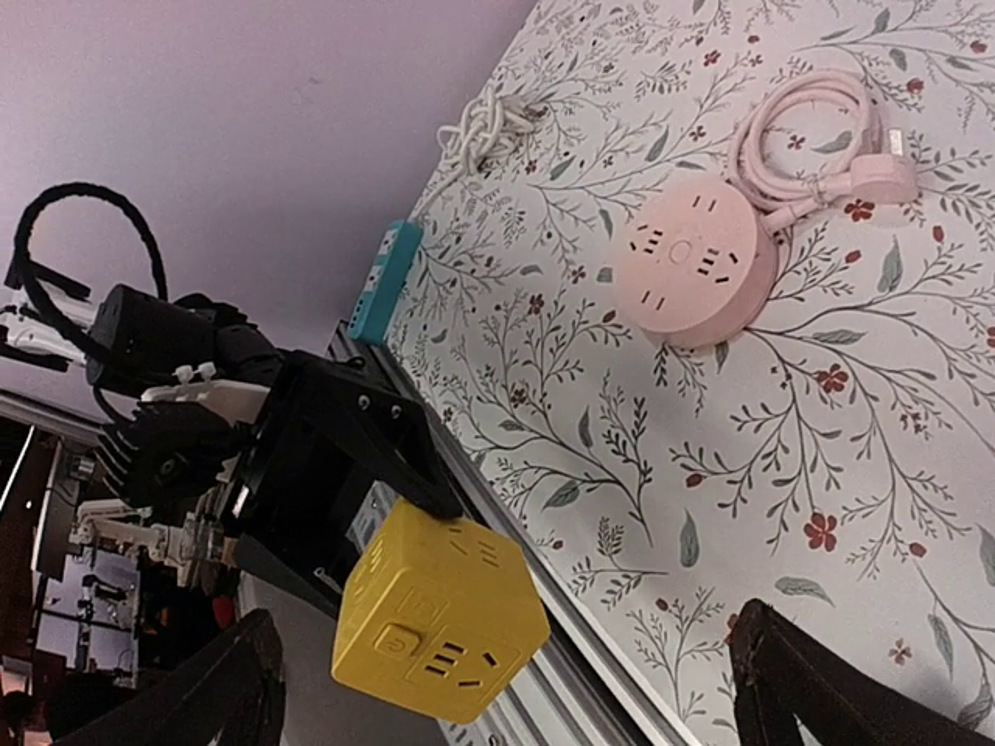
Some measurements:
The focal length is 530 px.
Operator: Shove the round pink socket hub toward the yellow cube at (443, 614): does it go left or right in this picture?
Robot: Left
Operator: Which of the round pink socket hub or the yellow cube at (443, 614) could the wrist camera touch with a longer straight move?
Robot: The round pink socket hub
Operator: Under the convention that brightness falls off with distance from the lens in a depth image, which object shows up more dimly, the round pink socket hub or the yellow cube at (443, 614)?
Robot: The round pink socket hub
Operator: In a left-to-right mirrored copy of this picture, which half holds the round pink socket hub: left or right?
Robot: Left
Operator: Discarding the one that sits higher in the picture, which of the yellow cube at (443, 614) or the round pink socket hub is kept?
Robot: The yellow cube
